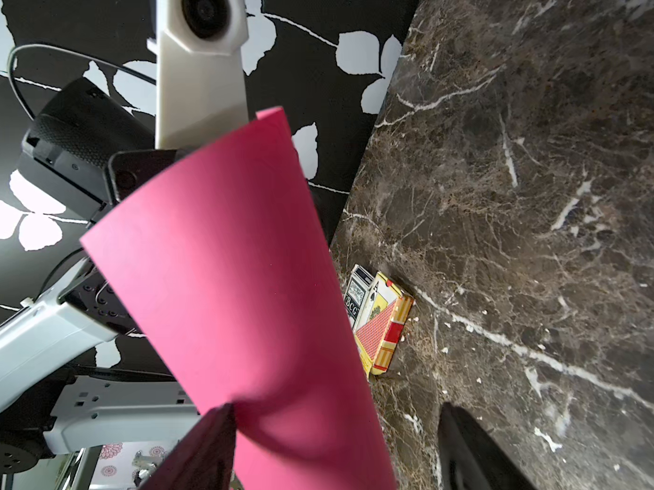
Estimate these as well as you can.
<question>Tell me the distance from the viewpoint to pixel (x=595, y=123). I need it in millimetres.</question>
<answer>229 millimetres.</answer>
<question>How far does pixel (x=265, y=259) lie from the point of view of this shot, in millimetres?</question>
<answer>83 millimetres.</answer>
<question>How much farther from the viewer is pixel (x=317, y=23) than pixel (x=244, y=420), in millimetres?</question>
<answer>470 millimetres.</answer>
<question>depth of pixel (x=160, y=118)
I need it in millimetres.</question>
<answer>155 millimetres.</answer>
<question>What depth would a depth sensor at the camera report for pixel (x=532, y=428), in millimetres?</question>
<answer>224 millimetres.</answer>
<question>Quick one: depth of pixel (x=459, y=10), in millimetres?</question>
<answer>425 millimetres.</answer>
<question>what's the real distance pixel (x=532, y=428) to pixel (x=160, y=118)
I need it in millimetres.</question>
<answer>297 millimetres.</answer>
